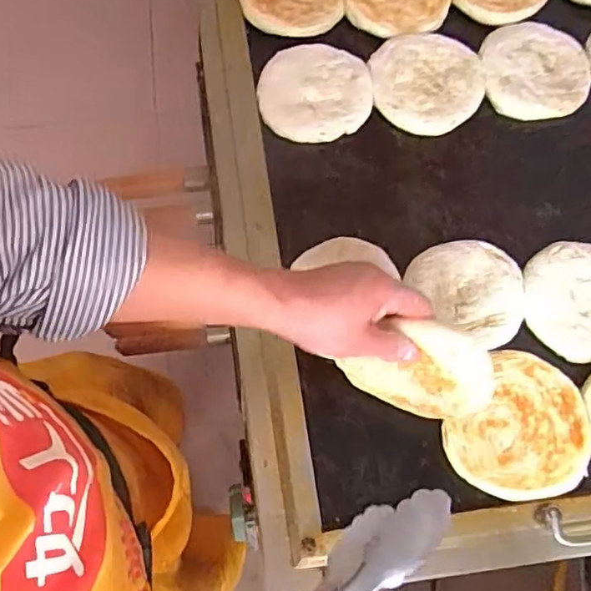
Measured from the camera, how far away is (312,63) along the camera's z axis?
0.702 m

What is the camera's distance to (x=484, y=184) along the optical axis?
0.670m

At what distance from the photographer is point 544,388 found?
578 millimetres

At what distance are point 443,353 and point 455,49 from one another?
0.413 m

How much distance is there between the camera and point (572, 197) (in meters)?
0.666

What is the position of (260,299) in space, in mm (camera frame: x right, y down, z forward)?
(-26, 3, 426)

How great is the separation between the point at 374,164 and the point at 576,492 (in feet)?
1.289

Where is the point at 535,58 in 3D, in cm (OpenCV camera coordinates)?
(27.5, -27.1, 71.1)

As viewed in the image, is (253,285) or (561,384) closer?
(253,285)

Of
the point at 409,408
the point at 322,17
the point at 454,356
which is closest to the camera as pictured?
the point at 454,356

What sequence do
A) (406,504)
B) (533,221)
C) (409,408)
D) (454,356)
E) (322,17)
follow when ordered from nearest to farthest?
(406,504) → (454,356) → (409,408) → (533,221) → (322,17)

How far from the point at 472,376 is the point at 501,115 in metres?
0.365

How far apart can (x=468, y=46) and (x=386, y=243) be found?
0.269 m

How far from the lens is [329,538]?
524mm

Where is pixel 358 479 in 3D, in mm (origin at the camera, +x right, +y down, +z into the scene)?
(61, 178, 566)

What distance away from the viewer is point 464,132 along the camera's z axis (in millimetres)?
693

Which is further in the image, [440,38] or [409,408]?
[440,38]

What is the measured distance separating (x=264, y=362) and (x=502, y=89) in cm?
41.5

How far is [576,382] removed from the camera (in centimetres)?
59.0

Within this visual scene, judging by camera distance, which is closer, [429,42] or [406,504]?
[406,504]

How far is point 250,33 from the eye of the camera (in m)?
0.727

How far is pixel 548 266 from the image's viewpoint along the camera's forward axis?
63.1cm

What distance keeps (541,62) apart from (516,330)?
0.326 m
